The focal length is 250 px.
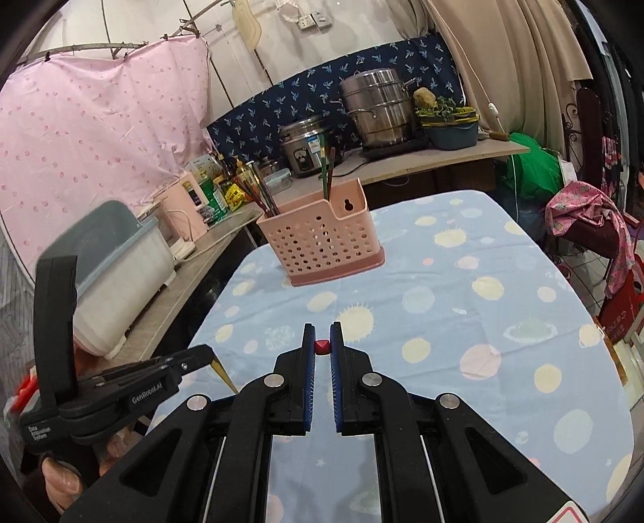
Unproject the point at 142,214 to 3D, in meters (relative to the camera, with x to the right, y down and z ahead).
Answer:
(-0.580, -0.180, 0.629)

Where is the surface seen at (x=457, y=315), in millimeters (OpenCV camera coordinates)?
(169, 57, 280)

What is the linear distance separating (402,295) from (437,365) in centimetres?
12.8

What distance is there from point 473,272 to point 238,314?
0.432 metres

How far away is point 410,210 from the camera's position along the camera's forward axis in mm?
554

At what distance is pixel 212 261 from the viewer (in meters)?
0.636

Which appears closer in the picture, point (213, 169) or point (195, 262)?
point (195, 262)

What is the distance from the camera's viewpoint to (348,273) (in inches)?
17.47

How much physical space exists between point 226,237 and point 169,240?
0.946 ft

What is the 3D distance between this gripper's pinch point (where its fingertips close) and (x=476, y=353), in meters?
0.204

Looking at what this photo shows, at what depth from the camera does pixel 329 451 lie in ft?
0.687

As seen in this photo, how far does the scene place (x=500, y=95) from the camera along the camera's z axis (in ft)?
2.475

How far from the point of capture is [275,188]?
103.4 centimetres

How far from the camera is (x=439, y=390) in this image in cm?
21.9

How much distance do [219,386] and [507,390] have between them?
390 mm

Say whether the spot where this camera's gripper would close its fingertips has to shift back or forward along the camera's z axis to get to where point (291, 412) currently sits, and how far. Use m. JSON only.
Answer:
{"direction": "back", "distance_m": 0.064}

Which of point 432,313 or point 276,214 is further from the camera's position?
point 276,214

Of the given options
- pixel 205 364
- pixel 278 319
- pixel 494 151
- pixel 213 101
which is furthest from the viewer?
pixel 213 101

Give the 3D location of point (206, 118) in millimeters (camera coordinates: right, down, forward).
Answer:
(-717, -927, 1195)

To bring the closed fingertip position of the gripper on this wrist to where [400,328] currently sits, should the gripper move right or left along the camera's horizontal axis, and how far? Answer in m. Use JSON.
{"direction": "right", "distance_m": 0.098}

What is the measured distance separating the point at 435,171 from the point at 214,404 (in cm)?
97.0

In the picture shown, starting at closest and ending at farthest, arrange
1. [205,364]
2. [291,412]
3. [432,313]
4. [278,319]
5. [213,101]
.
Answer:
[291,412] → [205,364] → [432,313] → [278,319] → [213,101]

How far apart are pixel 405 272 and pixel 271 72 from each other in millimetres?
1416

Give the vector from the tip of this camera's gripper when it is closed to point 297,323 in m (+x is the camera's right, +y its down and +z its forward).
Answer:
(-0.043, 0.049, 0.267)

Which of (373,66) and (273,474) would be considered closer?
(273,474)

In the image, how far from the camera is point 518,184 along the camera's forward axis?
2.441ft

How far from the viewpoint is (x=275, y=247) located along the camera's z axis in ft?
1.469
